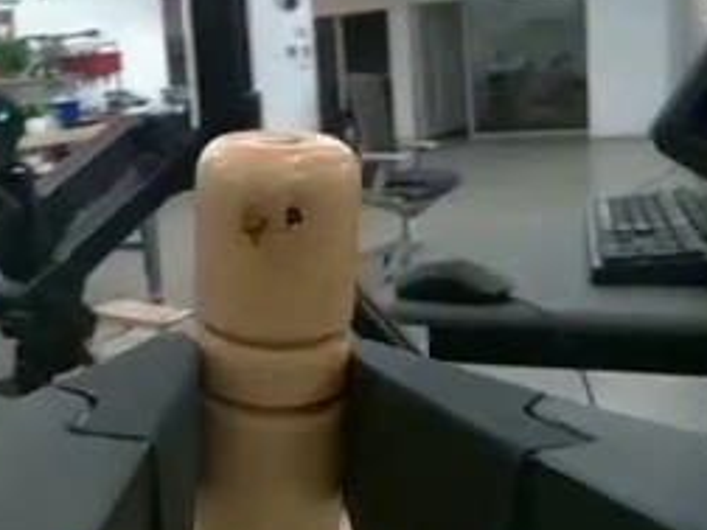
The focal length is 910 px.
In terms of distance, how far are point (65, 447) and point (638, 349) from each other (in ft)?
2.871

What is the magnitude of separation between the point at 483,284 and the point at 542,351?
0.278ft

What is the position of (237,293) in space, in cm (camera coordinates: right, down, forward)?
(-1.2, 0.3, 9.4)

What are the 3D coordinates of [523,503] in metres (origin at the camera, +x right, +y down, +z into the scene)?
(0.011, 0.016, 0.066)

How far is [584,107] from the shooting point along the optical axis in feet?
19.170

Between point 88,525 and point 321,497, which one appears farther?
point 321,497

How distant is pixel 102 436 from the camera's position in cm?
6.2

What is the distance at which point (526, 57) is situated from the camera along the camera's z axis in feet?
19.138

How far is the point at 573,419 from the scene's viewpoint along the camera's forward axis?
2.98 inches

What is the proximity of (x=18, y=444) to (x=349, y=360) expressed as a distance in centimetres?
4.5

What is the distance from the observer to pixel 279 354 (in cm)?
9.5

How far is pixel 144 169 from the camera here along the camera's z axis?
0.887 metres

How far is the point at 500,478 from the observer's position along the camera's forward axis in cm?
6.9

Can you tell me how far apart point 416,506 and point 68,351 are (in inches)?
30.64

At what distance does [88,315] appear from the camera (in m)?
0.821

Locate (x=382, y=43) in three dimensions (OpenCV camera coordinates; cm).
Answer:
(15.9, -134.8, 560.1)

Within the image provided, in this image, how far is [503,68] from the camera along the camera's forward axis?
5.789 meters

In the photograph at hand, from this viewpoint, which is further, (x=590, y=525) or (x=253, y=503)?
(x=253, y=503)

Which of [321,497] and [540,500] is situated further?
[321,497]

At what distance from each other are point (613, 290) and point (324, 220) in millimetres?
914

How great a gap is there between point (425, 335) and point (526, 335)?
0.096m
